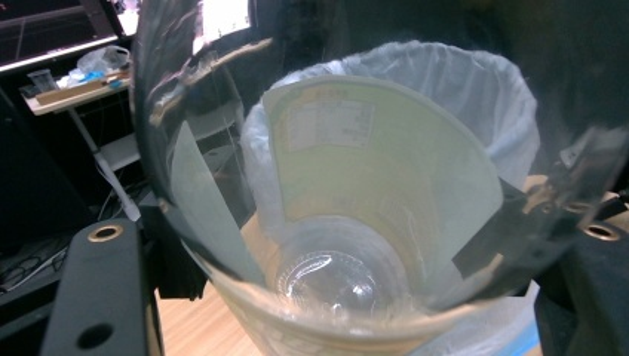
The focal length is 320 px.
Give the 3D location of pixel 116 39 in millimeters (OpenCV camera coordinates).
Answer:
(-1021, -716, 1644)

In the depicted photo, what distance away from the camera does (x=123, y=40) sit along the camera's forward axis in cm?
166.3

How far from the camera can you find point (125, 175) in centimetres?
185.9

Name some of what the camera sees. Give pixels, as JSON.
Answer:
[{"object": "bottle", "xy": [349, 245]}, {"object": "pale green label", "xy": [371, 169]}]

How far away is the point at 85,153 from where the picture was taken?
5.583 ft

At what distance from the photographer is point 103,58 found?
4.686 feet

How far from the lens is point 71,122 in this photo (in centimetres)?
161.0

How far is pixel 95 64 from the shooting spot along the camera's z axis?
1.398 metres

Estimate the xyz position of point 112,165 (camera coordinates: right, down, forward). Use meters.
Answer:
(-1.065, -0.068, 1.682)

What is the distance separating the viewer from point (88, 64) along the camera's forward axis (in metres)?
1.393

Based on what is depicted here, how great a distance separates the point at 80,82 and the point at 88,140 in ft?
1.253

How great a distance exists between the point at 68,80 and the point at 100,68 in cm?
13.3

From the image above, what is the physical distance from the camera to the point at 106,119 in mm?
1734
